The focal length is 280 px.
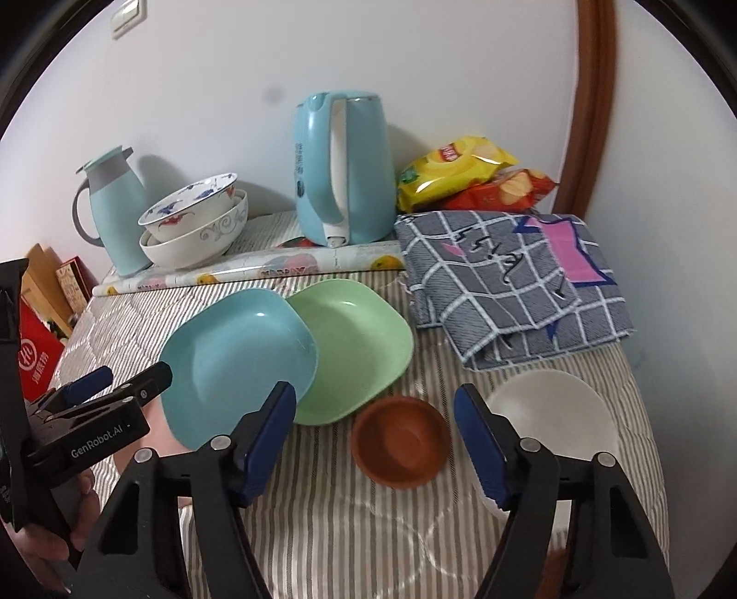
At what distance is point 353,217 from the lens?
0.342 m

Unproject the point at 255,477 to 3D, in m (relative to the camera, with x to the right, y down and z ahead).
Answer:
(-0.034, 0.047, 0.067)

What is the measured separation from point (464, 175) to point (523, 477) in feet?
1.246

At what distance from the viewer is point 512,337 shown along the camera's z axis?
0.263 metres

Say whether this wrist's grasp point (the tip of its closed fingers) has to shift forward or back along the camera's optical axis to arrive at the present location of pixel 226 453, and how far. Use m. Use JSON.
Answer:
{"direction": "back", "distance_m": 0.062}

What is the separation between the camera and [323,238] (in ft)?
1.188

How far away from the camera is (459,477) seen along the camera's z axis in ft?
0.636

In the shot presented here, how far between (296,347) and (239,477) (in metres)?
0.167

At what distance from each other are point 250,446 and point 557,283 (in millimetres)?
324

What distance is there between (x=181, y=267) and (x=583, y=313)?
1.758 ft

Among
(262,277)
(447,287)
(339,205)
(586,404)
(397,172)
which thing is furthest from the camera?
(397,172)

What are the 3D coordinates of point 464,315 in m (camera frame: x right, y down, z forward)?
(0.076, 0.001, 0.232)

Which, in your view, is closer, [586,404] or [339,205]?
[586,404]

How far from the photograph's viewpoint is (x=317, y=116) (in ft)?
0.736

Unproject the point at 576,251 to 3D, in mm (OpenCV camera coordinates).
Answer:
(248, -77, 280)

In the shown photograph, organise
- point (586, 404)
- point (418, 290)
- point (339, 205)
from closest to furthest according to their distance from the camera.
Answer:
point (586, 404)
point (418, 290)
point (339, 205)

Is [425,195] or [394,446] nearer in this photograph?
[394,446]

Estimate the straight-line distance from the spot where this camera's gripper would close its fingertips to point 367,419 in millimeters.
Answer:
88

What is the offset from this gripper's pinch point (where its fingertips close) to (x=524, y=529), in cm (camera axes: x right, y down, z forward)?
(3.3, 1.2, -8.6)

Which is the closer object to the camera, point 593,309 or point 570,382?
point 570,382

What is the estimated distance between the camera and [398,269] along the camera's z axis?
0.356 m

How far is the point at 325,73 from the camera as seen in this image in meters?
0.316

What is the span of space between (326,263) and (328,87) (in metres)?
0.293

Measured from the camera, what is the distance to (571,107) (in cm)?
32.3

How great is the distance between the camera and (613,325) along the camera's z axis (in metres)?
0.237

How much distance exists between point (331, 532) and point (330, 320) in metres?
0.212

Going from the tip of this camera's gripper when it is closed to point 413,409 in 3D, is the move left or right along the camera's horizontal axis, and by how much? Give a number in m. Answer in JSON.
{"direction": "right", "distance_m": 0.029}
